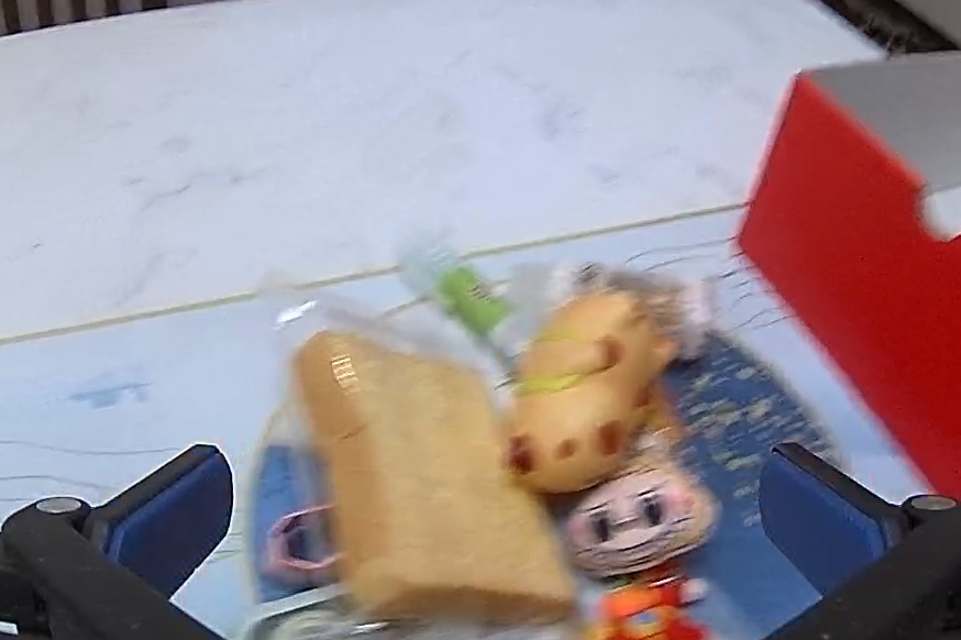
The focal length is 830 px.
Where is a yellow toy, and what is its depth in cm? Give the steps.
Position in the image: (582, 394)
Edges: (529, 486), (636, 297)
Span in the image = sqrt((636 - 529)^2 + (486 - 297)^2) = 217 px
Real span: about 7.8 cm
Distance from the camera = focal length * real span / span in the image = 830 * 7.8 / 217 = 29.8 cm
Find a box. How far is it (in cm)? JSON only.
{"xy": [887, 161], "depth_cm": 31.8}
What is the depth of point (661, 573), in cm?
27.8
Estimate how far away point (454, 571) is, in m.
0.233
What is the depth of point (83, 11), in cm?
106.5
